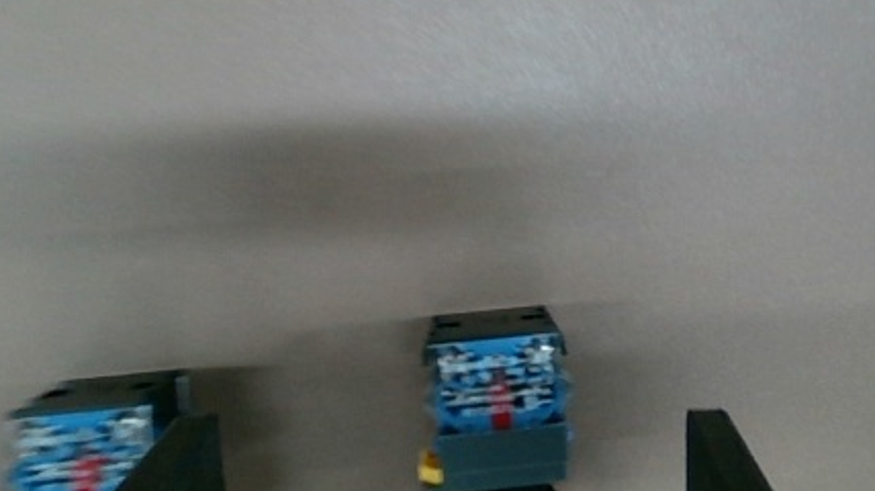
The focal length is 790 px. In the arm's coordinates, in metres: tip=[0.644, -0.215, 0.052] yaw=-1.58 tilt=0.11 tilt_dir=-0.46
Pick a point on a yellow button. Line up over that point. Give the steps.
Yellow button: pixel (503, 432)
Where the gripper would land: (455, 380)
Gap right in the image ≈ 0.011 m
Gap up in the image ≈ -0.013 m
Image right, in the arm's axes = (cos(yaw), sin(yaw)) = (cos(-1.58), sin(-1.58)) = (-0.009, -1.000)
Image up, in the arm's axes = (-sin(yaw), cos(yaw)) = (1.000, -0.009)
Move = gap right * image right + gap up * image up = 0.011 * (-0.009, -1.000) + (-0.013) * (1.000, -0.009) = (-0.013, -0.011) m
Target = tip + move = (0.644, -0.215) + (-0.013, -0.011) = (0.631, -0.226) m
Length of the move = sqrt((-0.013)^2 + (-0.011)^2) = 0.017 m
Lined up already (within 0.02 m)? 0.017 < 0.02, so yes
